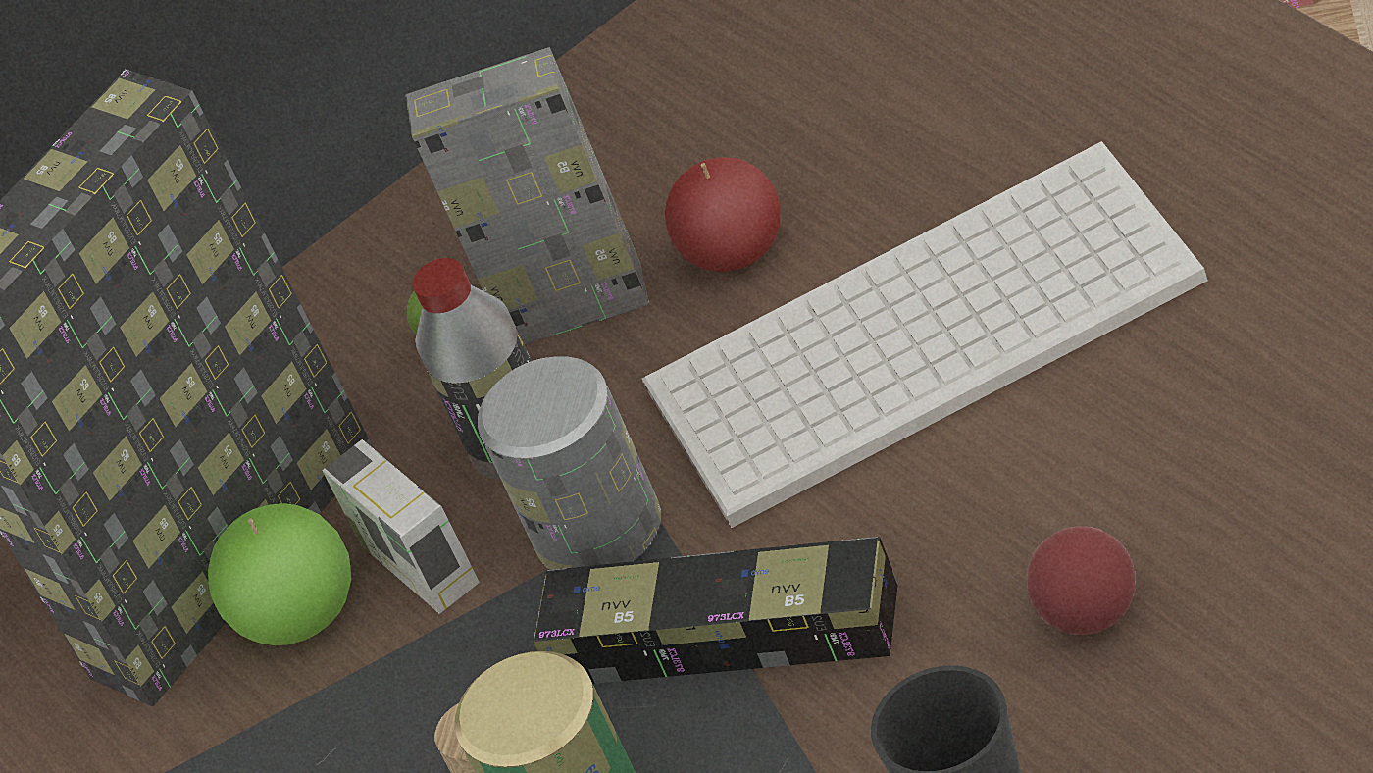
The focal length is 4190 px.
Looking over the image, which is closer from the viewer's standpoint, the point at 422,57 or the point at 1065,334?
the point at 1065,334

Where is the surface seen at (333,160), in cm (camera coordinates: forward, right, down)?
(271.4, -22.9, -14.7)

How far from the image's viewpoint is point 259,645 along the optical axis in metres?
2.364

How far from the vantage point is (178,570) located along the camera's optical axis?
7.676 ft

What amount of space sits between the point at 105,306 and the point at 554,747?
0.358m

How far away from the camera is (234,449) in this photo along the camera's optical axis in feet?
7.706

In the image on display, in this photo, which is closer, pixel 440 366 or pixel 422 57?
pixel 440 366

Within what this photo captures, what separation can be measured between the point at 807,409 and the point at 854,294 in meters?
0.088

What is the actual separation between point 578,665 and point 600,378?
202 mm

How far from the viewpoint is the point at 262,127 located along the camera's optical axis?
266.6 cm

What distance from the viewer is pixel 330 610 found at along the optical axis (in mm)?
2327

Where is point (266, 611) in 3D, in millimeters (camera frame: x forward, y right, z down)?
(2310, -232, 124)

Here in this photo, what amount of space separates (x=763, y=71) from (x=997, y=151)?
0.603ft

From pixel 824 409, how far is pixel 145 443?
37.6cm

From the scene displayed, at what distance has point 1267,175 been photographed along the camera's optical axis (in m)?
2.388

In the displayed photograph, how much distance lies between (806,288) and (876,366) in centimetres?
10.0

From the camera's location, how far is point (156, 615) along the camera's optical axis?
2335 millimetres

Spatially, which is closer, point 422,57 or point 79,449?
point 79,449

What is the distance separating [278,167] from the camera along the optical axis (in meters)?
2.689

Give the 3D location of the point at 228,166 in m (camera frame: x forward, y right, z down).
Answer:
(2.282, -0.249, -0.120)

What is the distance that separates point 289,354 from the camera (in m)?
2.363
